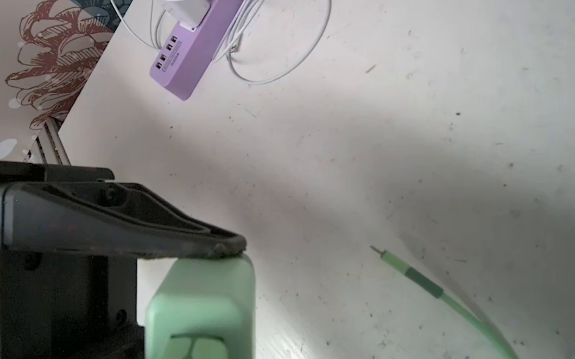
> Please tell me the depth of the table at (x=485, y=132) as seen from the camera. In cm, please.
23.2
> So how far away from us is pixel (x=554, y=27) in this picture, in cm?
23.1
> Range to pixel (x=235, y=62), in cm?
35.9
